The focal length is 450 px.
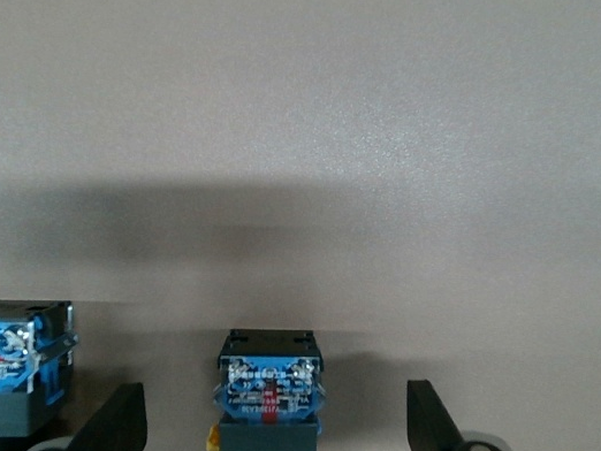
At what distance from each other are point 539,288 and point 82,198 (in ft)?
0.588

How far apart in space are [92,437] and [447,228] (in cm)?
13.5

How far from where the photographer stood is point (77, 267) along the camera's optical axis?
0.167 m

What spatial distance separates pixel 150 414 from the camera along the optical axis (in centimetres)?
17.4

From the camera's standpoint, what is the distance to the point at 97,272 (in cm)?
16.8

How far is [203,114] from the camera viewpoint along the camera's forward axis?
16.4 cm

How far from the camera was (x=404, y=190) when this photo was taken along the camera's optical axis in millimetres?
170

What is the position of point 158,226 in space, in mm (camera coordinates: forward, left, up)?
(167, 53, 0)

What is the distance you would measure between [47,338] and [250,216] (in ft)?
0.272

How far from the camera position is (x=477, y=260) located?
0.567 ft

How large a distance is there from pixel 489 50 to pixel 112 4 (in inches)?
5.49

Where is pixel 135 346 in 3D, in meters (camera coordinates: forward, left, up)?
(0.171, 0.063, -0.047)

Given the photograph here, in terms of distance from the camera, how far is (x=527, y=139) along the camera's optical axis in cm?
17.0

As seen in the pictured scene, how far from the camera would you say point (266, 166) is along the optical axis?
0.167 meters
